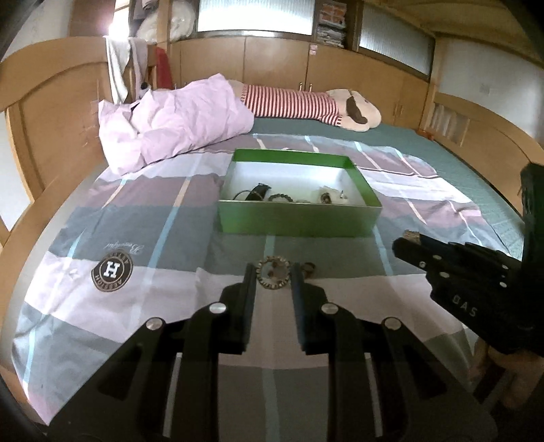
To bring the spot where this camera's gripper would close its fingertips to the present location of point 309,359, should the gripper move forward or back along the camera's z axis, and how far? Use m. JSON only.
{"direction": "forward", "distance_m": 0.072}

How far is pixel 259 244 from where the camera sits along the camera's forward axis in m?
0.34

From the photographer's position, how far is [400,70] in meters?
1.02

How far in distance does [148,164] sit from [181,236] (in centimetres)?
33.2

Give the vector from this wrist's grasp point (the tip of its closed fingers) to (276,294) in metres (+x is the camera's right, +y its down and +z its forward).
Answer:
(0.006, 0.072, 0.142)

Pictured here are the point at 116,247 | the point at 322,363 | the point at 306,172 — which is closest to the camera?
the point at 322,363

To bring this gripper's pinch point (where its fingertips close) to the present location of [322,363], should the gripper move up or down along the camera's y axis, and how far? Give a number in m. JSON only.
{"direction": "down", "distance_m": 0.140}

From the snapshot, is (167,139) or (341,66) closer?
(167,139)

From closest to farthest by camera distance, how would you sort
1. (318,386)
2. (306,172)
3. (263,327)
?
(318,386)
(263,327)
(306,172)

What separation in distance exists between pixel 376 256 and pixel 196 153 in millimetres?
554

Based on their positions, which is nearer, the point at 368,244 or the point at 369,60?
the point at 368,244

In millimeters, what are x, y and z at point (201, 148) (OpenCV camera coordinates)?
(-228, -220, 627)

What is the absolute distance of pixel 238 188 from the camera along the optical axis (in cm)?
44.8

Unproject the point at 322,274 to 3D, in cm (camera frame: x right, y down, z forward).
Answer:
(7.7, 8.8, 30.2)

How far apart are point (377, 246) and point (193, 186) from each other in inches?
16.13

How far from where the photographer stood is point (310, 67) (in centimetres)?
102.5

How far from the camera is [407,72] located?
1038 mm

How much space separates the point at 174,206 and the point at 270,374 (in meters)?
0.35

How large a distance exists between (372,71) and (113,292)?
5.370 feet

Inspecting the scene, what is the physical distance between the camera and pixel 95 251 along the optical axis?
0.28 m

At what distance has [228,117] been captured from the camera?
0.64m

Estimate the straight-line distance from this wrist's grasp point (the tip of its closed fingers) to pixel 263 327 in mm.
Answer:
145

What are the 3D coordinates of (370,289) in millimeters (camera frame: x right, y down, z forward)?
(150, 112, 281)

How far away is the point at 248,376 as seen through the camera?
18.2 cm

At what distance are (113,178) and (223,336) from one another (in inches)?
23.83

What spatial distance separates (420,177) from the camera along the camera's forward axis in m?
0.61
